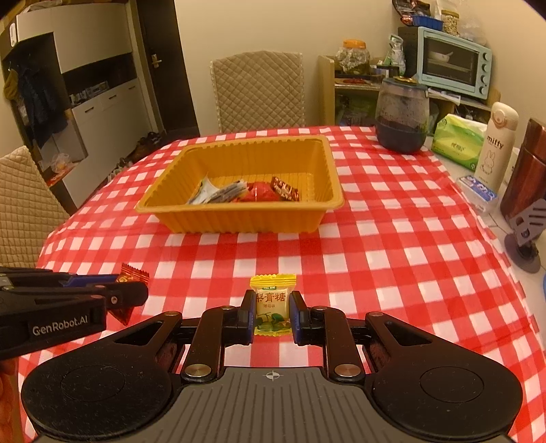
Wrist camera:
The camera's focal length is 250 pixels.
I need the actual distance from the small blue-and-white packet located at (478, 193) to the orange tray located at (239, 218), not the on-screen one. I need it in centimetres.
40.9 centimetres.
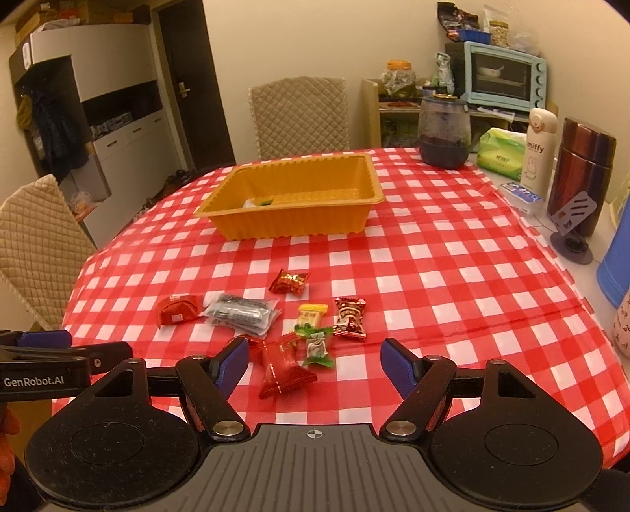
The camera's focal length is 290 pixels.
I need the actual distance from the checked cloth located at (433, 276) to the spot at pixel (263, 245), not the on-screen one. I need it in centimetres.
24.7 centimetres.
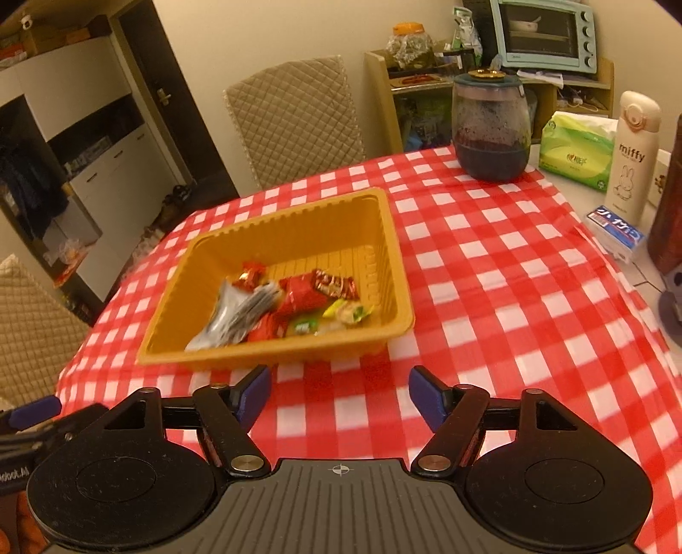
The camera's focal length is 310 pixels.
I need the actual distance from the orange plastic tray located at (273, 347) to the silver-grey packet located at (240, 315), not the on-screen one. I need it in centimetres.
8.8 centimetres.
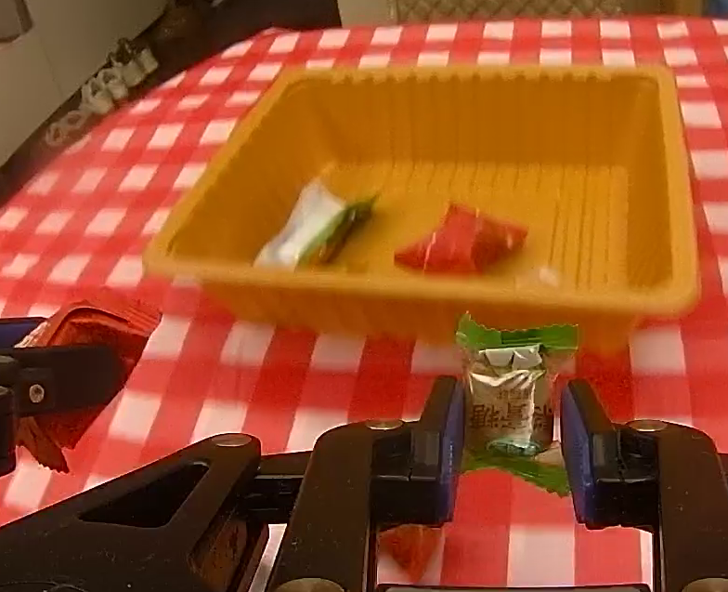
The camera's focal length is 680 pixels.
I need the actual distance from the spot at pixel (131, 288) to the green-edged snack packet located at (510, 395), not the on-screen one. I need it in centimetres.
35.8 centimetres.
